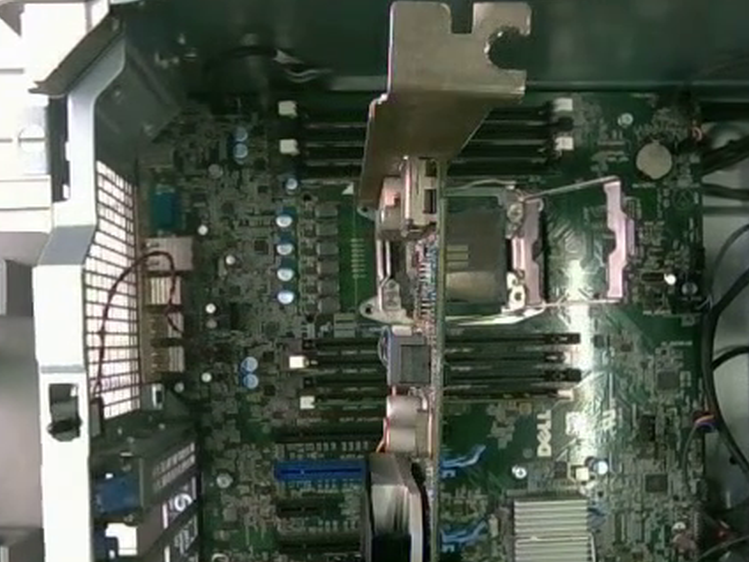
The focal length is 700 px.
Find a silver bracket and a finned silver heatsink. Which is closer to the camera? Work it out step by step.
Silver bracket: at (446, 85), depth ≈ 11.4 cm
Finned silver heatsink: at (552, 525), depth ≈ 38.8 cm
Comparison: 11.4 < 38.8
Closer: silver bracket
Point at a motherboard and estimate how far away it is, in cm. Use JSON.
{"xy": [571, 260], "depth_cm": 38.8}
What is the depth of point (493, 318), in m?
0.386
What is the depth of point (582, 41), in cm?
32.6
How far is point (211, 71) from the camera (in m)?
0.338
